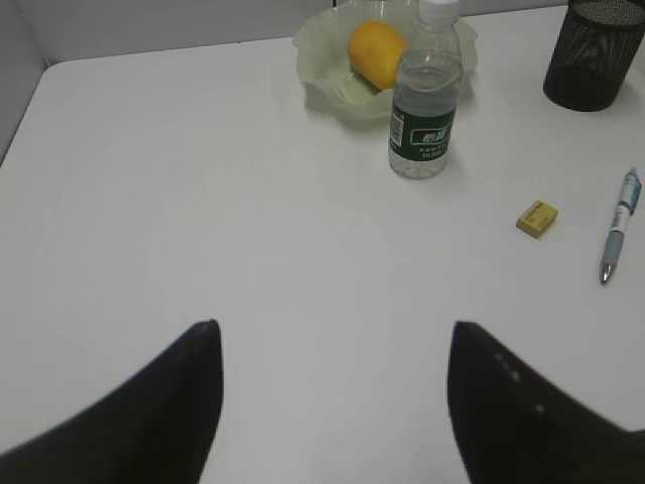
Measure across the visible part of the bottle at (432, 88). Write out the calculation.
Real size ≈ 5.5 cm
Endpoints: (396, 82), (458, 93)
Size in the image = sqrt((458 - 396)^2 + (93 - 82)^2) = 63 px
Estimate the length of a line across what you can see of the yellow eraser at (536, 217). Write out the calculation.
Real size ≈ 2.3 cm
Endpoints: (528, 210), (547, 227)
Size in the image = sqrt((547 - 528)^2 + (227 - 210)^2) = 25 px
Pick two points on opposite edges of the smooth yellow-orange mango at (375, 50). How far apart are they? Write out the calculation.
Real size ≈ 7.1 cm
Endpoints: (367, 78), (384, 23)
Size in the image = sqrt((384 - 367)^2 + (78 - 23)^2) = 58 px
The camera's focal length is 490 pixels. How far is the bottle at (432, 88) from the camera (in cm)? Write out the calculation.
Distance from the camera = focal length * real size / size in the image = 490 * 5.5 / 63 = 42.8 cm
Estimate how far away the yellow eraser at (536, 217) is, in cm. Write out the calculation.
Distance from the camera = focal length * real size / size in the image = 490 * 2.3 / 25 = 45.1 cm
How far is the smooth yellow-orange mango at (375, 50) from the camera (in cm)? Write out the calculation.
Distance from the camera = focal length * real size / size in the image = 490 * 7.1 / 58 = 60.0 cm
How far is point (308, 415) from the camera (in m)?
0.351
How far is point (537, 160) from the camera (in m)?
0.506
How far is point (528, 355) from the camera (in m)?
0.372
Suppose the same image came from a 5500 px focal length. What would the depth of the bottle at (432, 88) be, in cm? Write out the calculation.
Distance from the camera = focal length * real size / size in the image = 5500 * 5.5 / 63 = 480.2 cm
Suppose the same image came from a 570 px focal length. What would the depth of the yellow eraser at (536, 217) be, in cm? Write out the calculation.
Distance from the camera = focal length * real size / size in the image = 570 * 2.3 / 25 = 52.4 cm
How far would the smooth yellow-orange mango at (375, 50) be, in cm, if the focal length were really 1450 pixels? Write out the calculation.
Distance from the camera = focal length * real size / size in the image = 1450 * 7.1 / 58 = 177.5 cm
